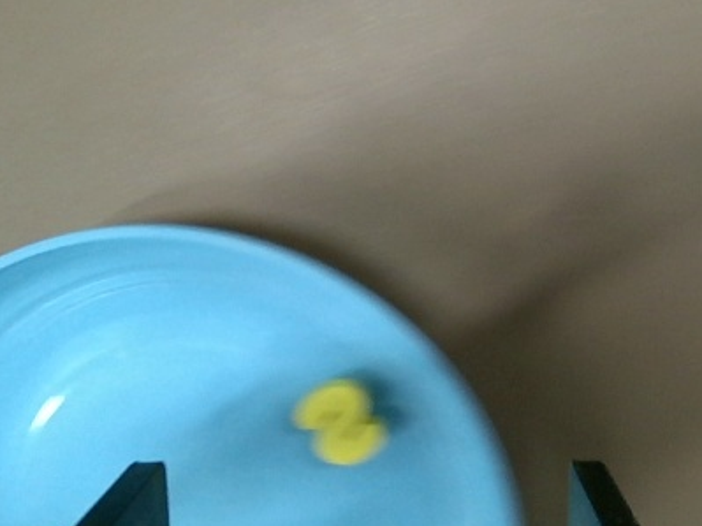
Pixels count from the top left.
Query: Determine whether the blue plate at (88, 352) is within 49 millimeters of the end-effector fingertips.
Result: Nope.
